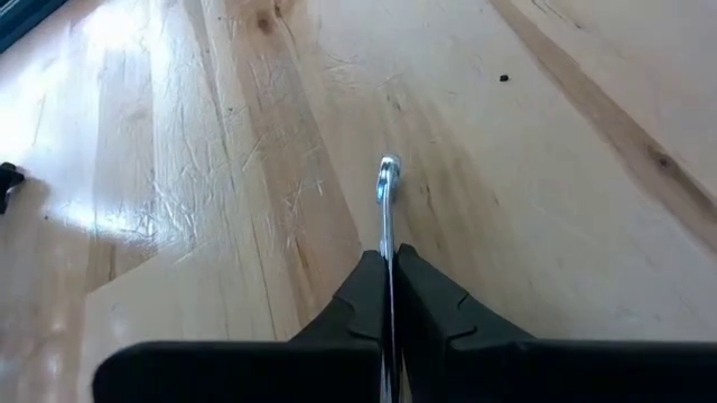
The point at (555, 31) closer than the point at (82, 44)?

yes

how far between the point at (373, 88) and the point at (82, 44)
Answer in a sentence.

It comes to 21.0 centimeters.

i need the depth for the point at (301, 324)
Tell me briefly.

Around 10.3 centimeters.

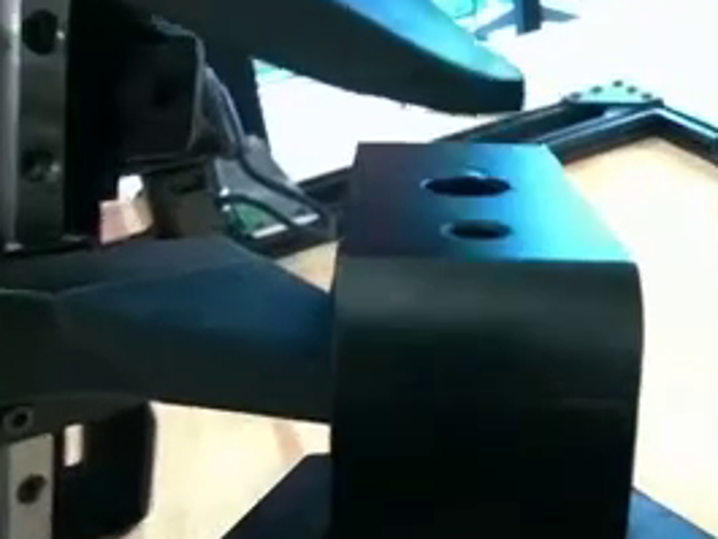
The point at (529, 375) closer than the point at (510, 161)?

yes

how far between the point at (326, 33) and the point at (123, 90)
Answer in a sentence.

It comes to 7.3 centimeters.

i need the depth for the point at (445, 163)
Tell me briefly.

Around 11.3 centimeters.

